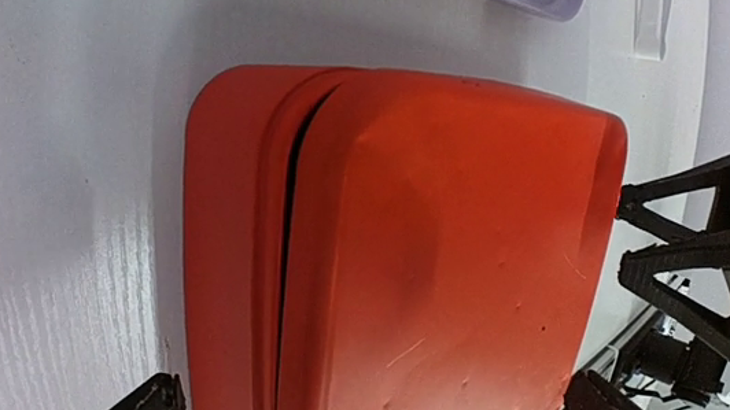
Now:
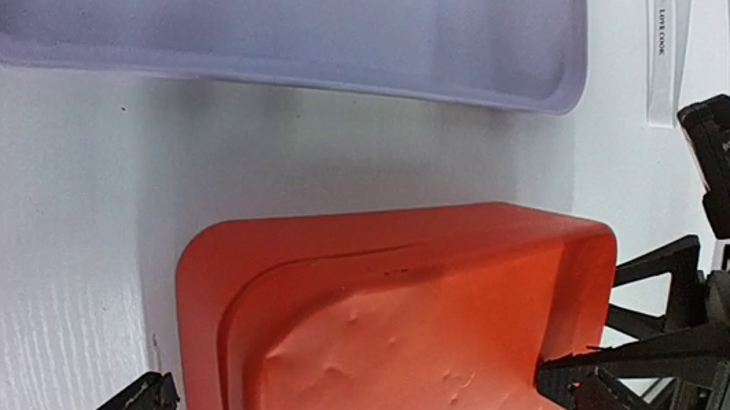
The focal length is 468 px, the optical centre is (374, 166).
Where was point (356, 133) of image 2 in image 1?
[368, 5]
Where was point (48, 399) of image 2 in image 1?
[15, 296]
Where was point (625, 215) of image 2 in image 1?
hidden
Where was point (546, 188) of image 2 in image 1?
hidden
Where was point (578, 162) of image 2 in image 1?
[572, 77]
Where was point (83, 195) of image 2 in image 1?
[73, 42]
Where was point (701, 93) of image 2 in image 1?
[682, 38]
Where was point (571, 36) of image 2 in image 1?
out of view
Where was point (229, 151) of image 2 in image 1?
[239, 5]
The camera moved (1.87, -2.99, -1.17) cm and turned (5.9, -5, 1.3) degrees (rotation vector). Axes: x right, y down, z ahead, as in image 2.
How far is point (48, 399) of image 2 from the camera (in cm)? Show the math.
Match in image 1: (15, 296)
Lens distortion: too large to triangulate
Estimated depth: about 12.1 cm
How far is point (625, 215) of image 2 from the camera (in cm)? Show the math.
Match in image 1: hidden, so can't triangulate
Estimated depth: about 34.0 cm
